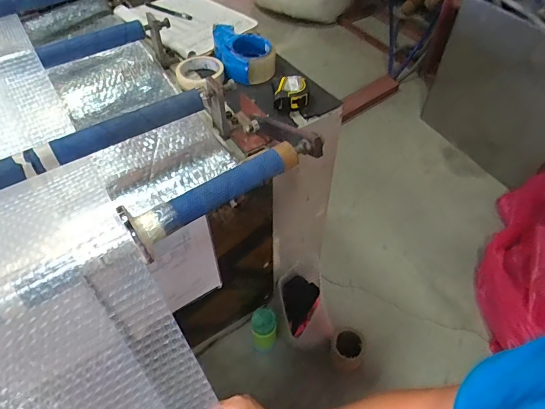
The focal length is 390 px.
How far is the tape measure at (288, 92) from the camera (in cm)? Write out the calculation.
Endpoints: (288, 75), (288, 113)
Actual size: about 7.2 cm
Size in pixels = 113 - 75 = 38 px
Distance from the camera = focal length * actual size / size in pixels = 390 * 7.2 / 38 = 73.9 cm
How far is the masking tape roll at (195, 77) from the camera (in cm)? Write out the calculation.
Endpoints: (175, 76), (223, 66)
Actual size: about 10.0 cm
Size in pixels = sqrt((223 - 175)^2 + (76 - 66)^2) = 49 px
Distance from the camera = focal length * actual size / size in pixels = 390 * 10.0 / 49 = 79.6 cm
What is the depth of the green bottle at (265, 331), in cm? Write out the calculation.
Endpoints: (263, 306), (263, 351)
Actual size: about 13.5 cm
Size in pixels = 351 - 306 = 45 px
Distance from the camera = focal length * actual size / size in pixels = 390 * 13.5 / 45 = 117.0 cm
